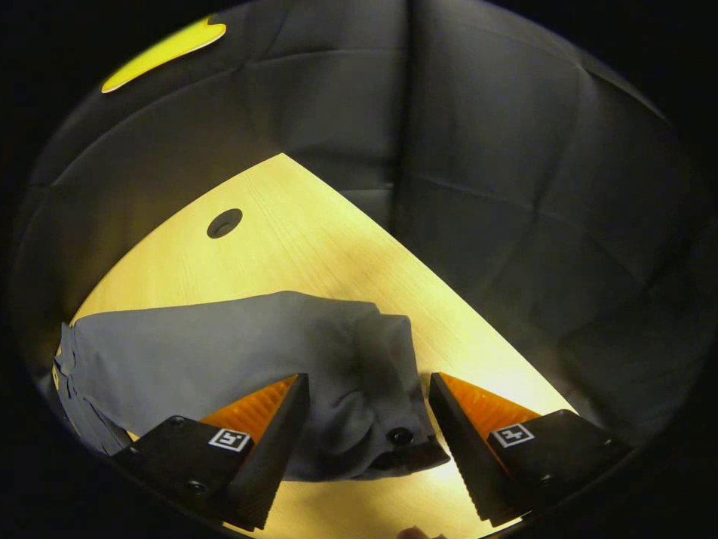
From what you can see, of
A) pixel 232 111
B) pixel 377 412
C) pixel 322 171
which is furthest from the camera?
pixel 322 171

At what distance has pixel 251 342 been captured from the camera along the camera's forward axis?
166mm

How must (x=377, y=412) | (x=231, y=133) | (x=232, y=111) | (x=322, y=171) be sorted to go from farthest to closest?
1. (x=322, y=171)
2. (x=231, y=133)
3. (x=232, y=111)
4. (x=377, y=412)

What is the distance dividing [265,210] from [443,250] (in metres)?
0.32

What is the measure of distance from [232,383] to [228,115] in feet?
1.24

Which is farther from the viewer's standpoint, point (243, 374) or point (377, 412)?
point (243, 374)

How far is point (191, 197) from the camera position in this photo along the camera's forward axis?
322 millimetres

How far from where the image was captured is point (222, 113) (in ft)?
0.78

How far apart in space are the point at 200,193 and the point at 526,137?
498 mm

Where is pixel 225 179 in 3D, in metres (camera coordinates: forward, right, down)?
(0.342, -0.228, -0.175)

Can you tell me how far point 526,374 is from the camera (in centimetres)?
12.4

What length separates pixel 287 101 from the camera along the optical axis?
0.28 metres

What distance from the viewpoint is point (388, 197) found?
0.47 meters

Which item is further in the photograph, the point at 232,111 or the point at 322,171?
the point at 322,171

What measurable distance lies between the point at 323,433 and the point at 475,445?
9.5 cm

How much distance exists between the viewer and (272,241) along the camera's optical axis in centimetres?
22.6

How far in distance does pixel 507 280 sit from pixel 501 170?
0.22 metres

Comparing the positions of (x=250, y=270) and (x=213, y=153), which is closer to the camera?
(x=250, y=270)

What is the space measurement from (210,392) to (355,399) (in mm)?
116

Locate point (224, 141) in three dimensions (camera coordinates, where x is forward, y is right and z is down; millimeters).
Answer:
(282, -207, -224)

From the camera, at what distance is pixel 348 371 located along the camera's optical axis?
145 mm

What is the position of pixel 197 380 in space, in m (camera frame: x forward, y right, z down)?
(0.147, -0.133, 0.101)

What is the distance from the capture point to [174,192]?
28.9cm
